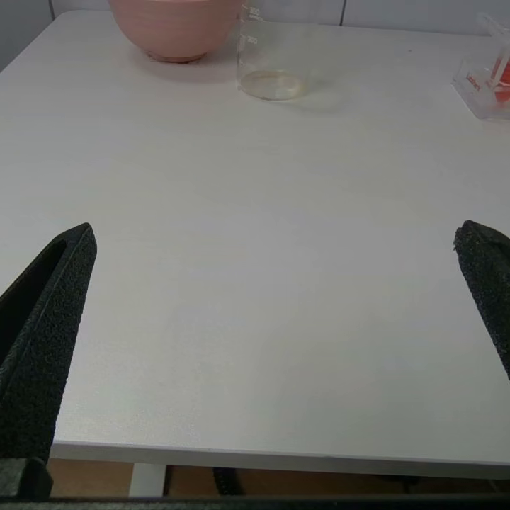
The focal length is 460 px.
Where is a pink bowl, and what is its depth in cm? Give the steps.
Pixel: (178, 29)
Edges: (122, 31), (229, 31)
Size in pixels = 229 - 122 = 107 px
Physical size ≈ 11.3 cm
Depth = focal length × physical size / size in pixels = 460 × 11.3 / 107 = 48.6 cm
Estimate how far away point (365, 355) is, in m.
0.248
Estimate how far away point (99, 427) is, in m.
0.213
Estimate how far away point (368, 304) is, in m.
0.275
